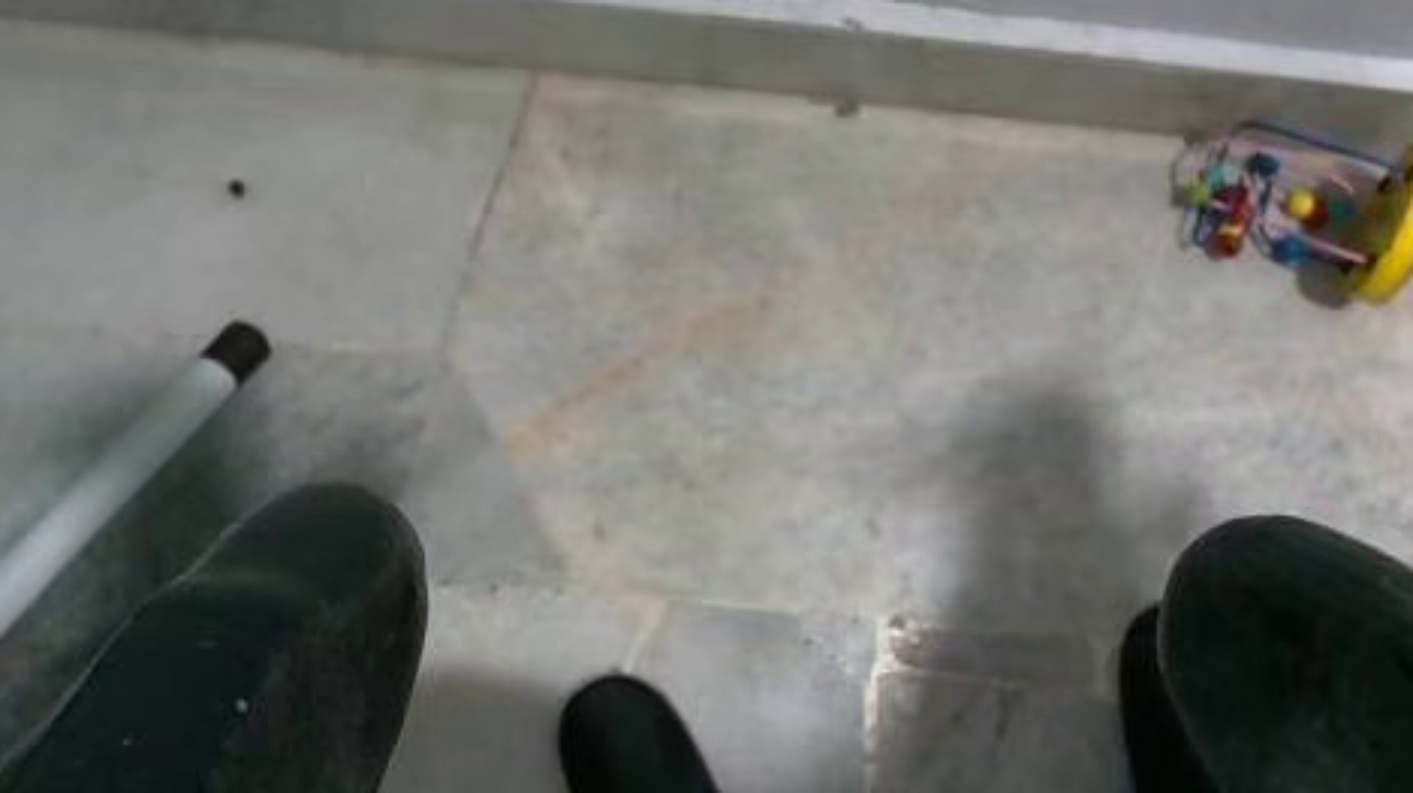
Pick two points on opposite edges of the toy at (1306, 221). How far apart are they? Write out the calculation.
True span ≈ 7.5 cm
Edge pixels: (1300, 268), (1318, 137)
Apparent span = √((1318 - 1300)² + (268 - 137)²) = 132 px
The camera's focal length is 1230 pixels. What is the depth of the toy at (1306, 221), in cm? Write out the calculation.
Distance = focal length × true span / apparent span = 1230 × 7.5 / 132 = 69.9 cm
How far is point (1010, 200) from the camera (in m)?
0.686
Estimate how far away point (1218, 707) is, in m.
0.096
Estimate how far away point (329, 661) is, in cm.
7.8
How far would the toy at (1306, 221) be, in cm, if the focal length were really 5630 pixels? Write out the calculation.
Distance = focal length × true span / apparent span = 5630 × 7.5 / 132 = 319.9 cm
